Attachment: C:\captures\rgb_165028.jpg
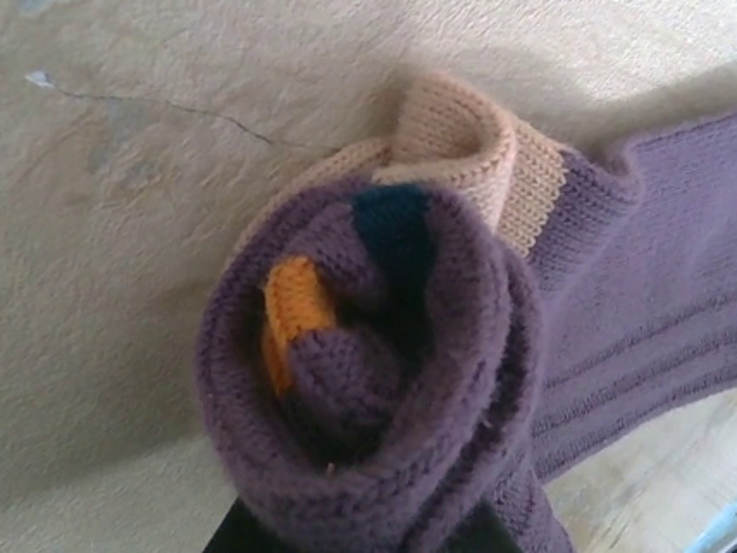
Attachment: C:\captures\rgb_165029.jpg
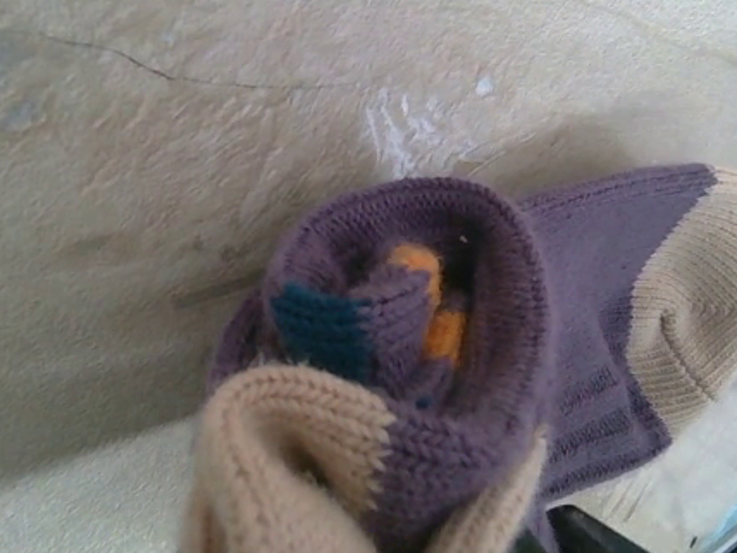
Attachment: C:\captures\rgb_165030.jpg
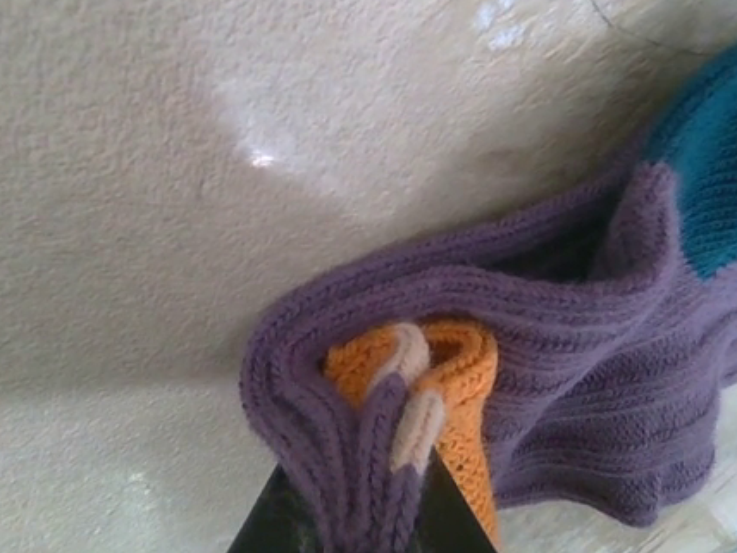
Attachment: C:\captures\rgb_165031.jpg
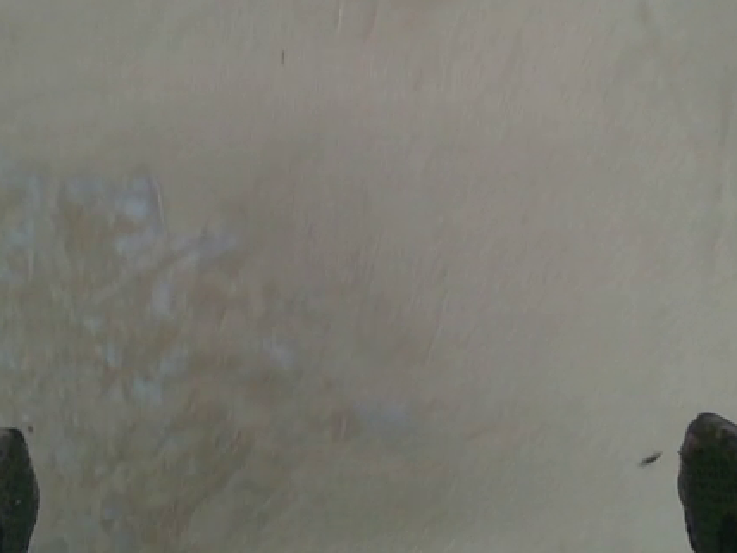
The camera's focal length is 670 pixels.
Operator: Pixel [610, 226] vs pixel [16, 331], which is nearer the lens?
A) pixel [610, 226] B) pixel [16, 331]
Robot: B
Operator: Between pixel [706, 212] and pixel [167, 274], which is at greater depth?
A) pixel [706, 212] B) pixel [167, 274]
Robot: A
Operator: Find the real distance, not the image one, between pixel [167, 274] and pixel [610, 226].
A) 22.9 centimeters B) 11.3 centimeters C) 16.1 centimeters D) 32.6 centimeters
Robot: B
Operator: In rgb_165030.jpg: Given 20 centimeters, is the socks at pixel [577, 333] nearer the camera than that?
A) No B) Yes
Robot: B
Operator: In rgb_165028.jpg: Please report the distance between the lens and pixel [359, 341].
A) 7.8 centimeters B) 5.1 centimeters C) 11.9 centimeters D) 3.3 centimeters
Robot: A
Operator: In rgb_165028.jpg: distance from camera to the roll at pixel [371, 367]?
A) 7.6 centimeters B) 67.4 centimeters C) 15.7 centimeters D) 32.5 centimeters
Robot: A
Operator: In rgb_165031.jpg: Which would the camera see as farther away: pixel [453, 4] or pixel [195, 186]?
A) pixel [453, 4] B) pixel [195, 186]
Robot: A
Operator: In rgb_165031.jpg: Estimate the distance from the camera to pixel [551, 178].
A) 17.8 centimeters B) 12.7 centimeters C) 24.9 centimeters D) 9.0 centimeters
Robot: A
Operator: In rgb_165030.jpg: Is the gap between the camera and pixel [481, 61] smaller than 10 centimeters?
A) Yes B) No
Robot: A
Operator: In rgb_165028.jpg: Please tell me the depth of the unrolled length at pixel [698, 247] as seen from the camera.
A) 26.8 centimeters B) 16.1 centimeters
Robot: B
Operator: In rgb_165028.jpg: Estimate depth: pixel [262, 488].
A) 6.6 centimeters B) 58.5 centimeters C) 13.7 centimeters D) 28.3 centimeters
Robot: A
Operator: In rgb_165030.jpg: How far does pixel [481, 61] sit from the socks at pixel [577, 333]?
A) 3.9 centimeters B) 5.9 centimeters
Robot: A
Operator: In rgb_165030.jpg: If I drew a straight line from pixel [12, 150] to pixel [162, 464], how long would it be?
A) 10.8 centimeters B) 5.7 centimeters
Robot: B
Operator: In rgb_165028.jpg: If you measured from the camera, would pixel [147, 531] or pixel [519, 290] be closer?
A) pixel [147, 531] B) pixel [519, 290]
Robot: B
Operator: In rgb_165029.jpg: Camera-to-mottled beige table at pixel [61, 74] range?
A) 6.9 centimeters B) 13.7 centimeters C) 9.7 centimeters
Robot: A
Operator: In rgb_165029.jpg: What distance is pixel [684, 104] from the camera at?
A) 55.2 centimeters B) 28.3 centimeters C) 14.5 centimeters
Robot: C
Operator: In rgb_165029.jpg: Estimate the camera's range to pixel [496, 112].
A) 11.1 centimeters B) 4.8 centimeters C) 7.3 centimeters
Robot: A
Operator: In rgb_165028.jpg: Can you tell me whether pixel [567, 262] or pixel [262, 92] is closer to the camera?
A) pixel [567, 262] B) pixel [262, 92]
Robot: B
